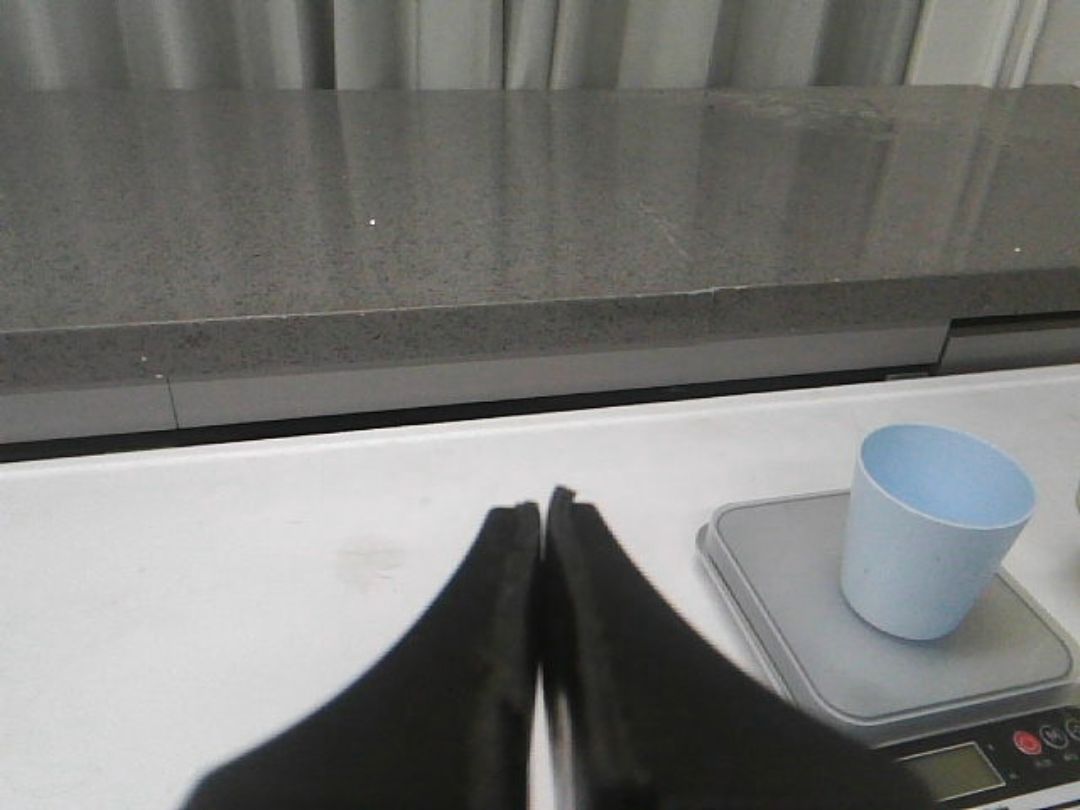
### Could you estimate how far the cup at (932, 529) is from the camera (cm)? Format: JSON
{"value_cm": 34.8}

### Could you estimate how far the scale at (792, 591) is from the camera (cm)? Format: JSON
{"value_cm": 42.0}

